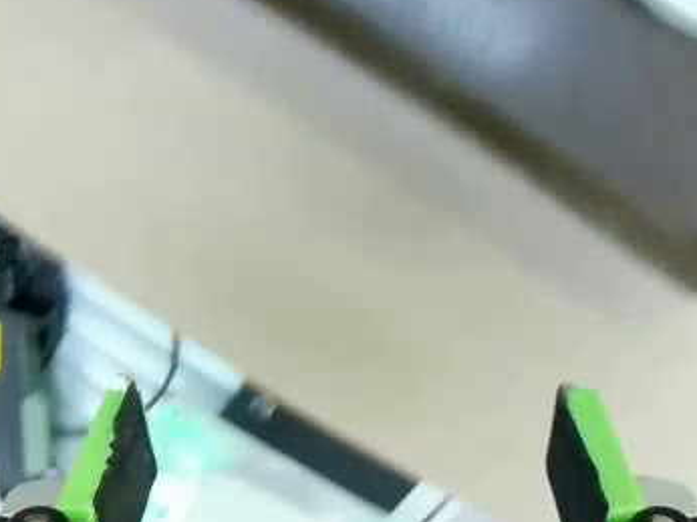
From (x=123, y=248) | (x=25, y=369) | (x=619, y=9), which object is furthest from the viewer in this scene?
(x=25, y=369)

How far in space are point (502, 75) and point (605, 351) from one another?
0.468ft

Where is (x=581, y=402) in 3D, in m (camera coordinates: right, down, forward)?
(0.042, 0.026, 0.128)

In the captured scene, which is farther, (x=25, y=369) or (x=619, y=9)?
(x=25, y=369)

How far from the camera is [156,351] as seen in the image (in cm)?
49.6

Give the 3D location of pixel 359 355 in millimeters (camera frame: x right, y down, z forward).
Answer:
(6, 46, 357)

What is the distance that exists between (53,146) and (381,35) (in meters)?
0.170

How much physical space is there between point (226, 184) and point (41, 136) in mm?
99

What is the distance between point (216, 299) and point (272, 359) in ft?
0.136

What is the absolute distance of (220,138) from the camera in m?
0.331

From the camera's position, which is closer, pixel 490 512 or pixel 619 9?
pixel 619 9

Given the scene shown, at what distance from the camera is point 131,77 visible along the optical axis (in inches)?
12.82

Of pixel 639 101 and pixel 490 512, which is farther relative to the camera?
pixel 490 512

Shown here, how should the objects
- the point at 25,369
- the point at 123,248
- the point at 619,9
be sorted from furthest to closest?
the point at 25,369 > the point at 123,248 > the point at 619,9

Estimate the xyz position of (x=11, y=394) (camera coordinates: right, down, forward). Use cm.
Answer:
(-22.2, 9.2, 44.7)

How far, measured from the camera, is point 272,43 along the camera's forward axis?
1.031ft

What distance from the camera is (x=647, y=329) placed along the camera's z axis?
13.26 inches

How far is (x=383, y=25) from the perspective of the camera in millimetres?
302

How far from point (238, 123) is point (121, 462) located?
22.9 cm

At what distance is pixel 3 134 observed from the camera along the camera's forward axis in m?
0.341

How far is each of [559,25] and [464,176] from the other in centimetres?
7.9

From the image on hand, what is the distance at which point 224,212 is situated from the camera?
1.121 ft

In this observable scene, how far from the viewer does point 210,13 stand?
313mm
